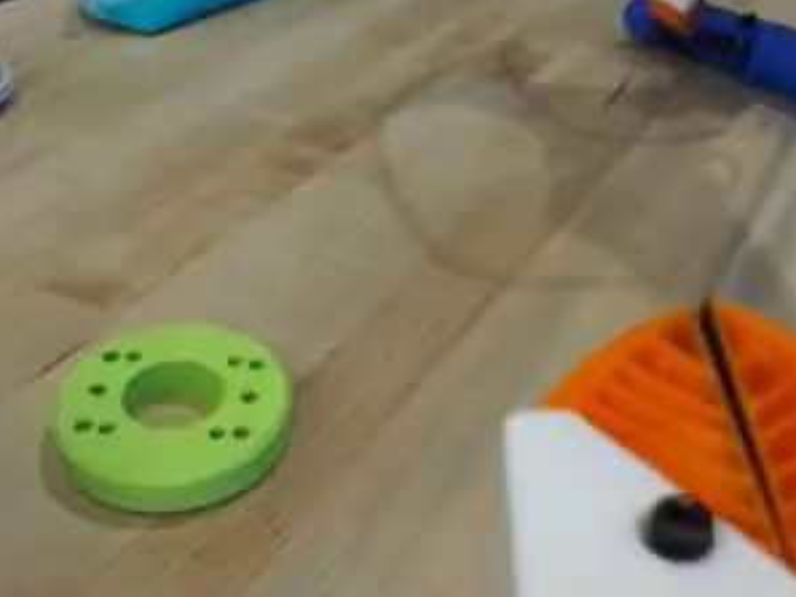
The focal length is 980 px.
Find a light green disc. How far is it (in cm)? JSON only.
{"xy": [156, 461], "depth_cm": 34.6}
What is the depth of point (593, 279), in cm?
48.6
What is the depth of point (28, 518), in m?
0.346
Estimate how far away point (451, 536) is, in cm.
35.4
